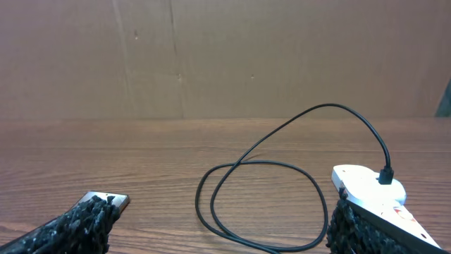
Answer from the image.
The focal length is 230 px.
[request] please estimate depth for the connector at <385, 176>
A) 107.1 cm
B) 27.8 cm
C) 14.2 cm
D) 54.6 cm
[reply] B
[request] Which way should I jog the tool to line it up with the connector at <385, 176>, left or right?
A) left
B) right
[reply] B
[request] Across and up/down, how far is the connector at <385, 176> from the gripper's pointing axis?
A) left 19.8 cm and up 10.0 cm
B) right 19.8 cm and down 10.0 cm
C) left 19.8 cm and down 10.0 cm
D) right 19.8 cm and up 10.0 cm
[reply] B
